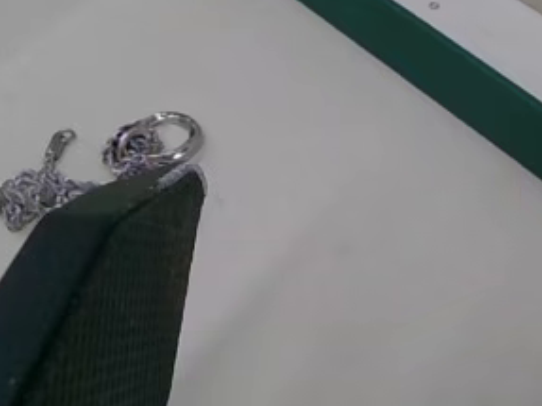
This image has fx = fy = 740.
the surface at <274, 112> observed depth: 21.7 cm.
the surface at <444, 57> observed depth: 20.0 cm.
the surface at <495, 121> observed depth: 19.7 cm.
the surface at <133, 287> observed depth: 8.0 cm.
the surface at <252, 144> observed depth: 21.0 cm.
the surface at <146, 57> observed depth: 23.5 cm.
